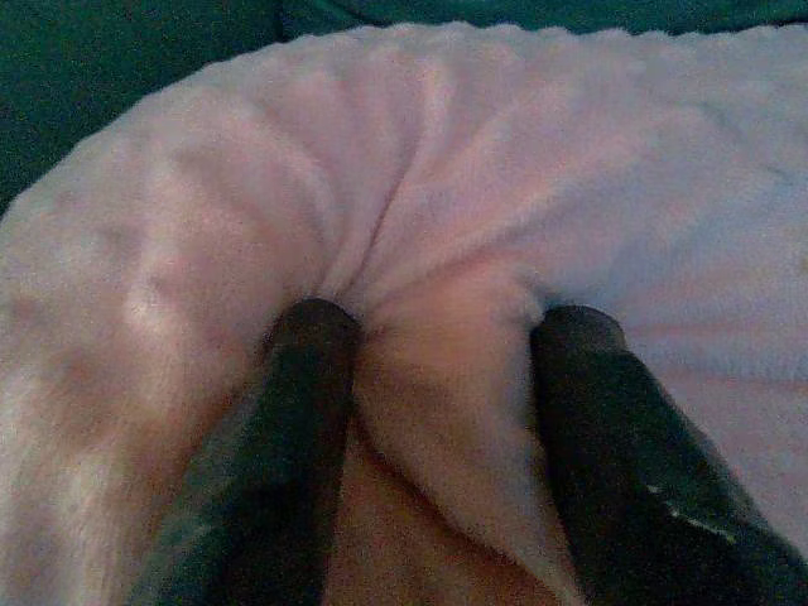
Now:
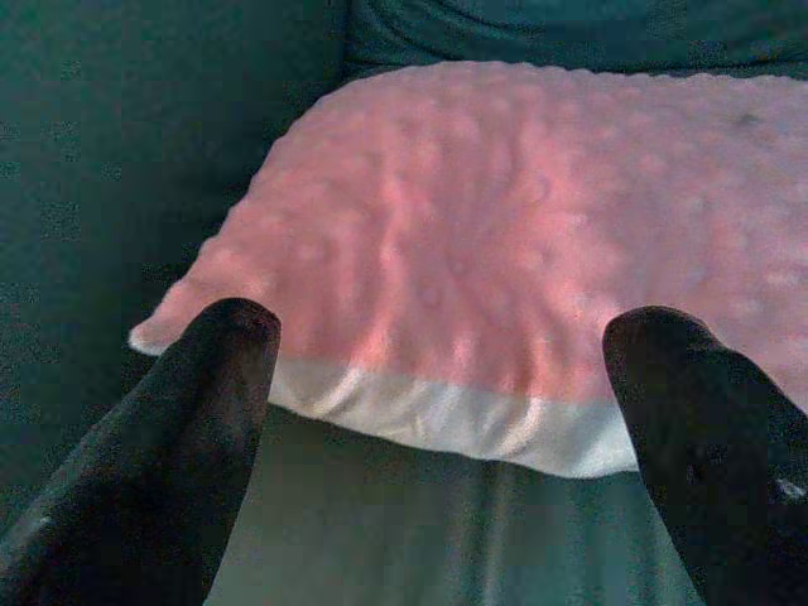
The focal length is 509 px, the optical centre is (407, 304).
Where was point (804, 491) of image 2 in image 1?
on the gripper
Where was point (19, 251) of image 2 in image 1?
out of view
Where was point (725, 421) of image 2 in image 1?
on the gripper
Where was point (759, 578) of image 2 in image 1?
on the gripper
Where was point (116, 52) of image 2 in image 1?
out of view
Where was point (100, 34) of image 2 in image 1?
out of view
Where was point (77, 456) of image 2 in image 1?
on the gripper
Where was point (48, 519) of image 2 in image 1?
on the gripper
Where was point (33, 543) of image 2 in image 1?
on the gripper
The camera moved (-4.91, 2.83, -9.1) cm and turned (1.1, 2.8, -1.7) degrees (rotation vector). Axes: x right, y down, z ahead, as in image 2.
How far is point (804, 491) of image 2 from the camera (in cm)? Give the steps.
In image 1: it moves with the camera, so can't triangulate
Depth ≈ 5.3 cm
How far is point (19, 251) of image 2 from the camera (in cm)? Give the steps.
In image 1: out of view, so can't triangulate
Depth ≈ 17.6 cm
